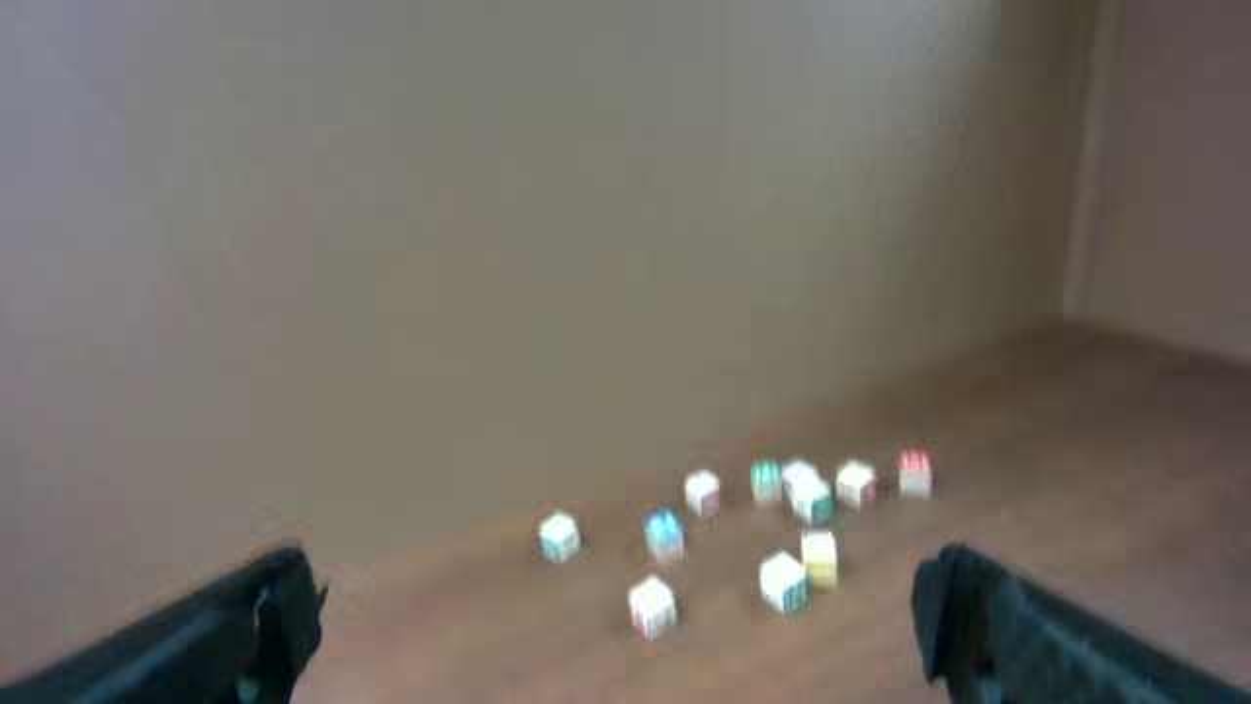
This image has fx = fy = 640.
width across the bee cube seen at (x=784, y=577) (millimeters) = 42
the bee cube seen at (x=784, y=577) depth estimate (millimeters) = 552
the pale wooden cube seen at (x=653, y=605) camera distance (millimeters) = 549
